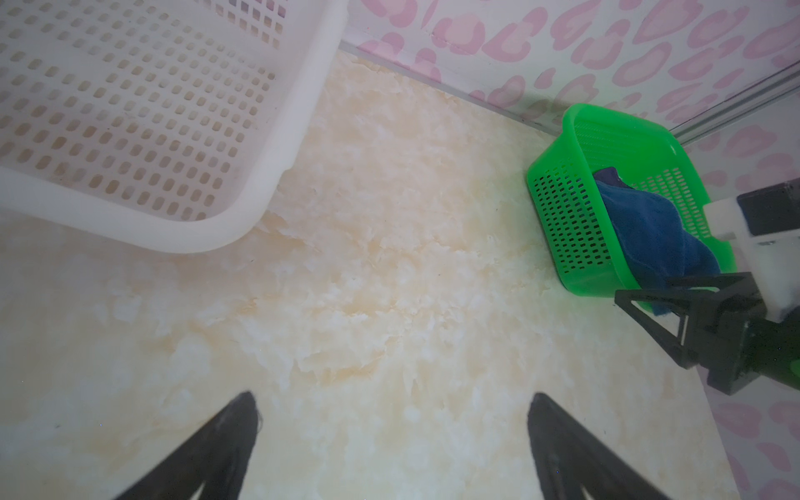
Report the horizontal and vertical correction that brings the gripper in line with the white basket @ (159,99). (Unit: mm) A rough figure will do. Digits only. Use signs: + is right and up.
-185, +88
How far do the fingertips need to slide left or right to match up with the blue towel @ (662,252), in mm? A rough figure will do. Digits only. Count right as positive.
+312
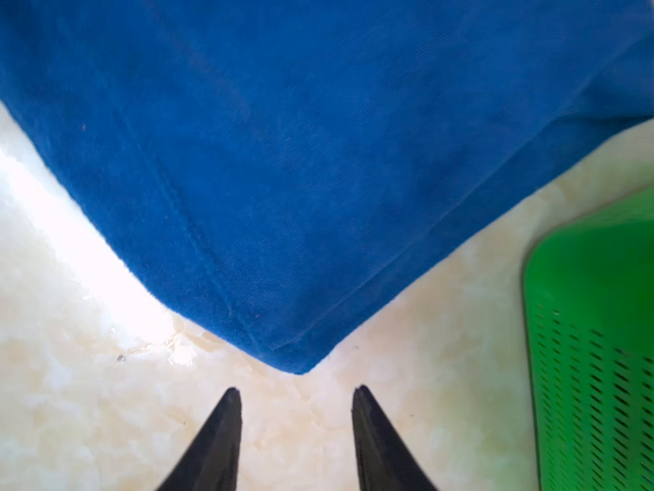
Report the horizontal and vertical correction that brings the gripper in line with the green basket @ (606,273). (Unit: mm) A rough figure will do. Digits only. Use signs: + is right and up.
+170, +9
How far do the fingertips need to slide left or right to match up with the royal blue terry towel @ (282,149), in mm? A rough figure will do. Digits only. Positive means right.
-5
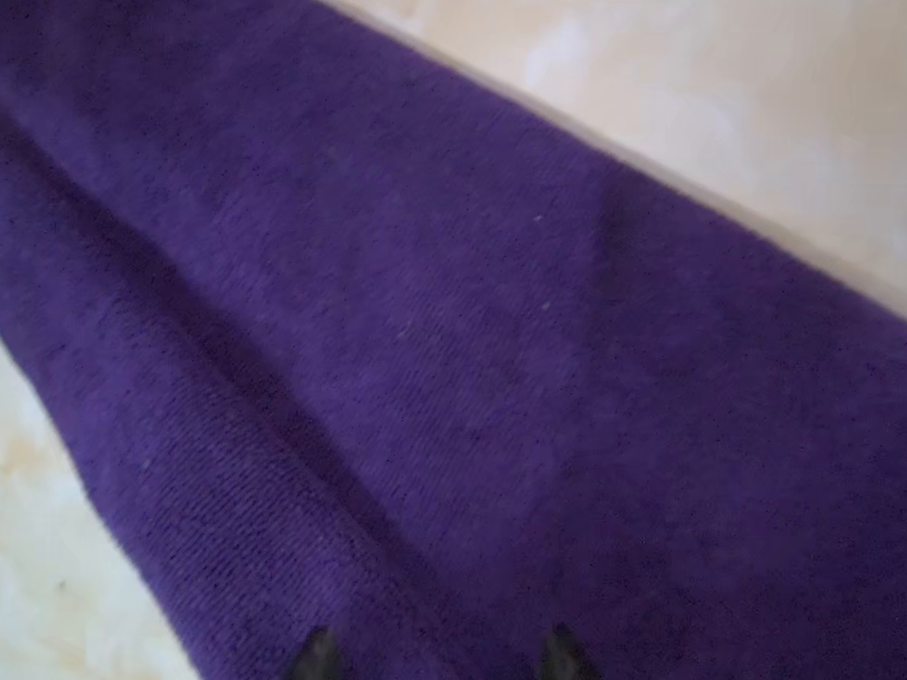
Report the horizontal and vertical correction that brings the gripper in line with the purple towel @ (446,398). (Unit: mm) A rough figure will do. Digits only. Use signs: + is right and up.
+4, +29
